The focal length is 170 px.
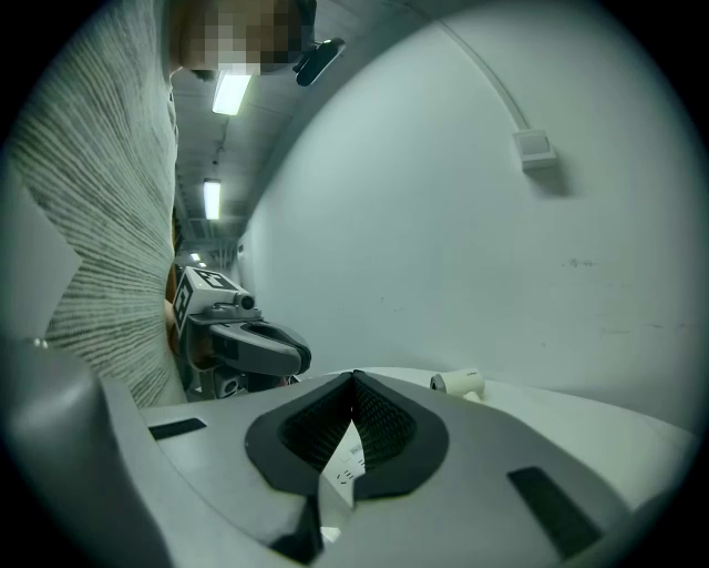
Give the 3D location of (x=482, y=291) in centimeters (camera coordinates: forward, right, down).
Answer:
(36.6, 32.7, 1.9)

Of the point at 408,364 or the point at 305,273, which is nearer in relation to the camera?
the point at 408,364

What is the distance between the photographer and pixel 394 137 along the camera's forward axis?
47.8 centimetres

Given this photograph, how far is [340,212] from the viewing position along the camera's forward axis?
2.391 feet

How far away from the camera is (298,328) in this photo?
1.163m

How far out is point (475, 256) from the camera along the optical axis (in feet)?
1.218

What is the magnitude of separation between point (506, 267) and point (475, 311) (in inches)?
5.33

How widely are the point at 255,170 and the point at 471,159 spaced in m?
2.277

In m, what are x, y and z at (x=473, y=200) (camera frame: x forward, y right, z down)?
(0.352, 0.308, -0.216)

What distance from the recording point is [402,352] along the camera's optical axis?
1.842ft

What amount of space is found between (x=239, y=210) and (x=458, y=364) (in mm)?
3362

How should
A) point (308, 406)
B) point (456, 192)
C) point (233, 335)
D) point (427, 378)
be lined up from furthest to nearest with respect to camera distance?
point (427, 378), point (456, 192), point (233, 335), point (308, 406)

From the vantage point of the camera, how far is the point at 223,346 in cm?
12.5

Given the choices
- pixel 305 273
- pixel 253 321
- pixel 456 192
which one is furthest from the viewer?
pixel 305 273

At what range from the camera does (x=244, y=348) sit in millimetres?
122

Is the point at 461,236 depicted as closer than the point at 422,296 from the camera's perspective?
Yes

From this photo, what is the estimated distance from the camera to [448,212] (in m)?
0.407

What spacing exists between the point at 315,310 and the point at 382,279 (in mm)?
525

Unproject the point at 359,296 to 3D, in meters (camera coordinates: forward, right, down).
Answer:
(0.695, 0.020, 0.055)

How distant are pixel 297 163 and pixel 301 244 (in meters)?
0.616

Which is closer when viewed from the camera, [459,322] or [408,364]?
[459,322]

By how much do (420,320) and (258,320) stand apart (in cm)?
45.8

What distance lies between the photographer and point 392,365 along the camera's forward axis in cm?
59.8
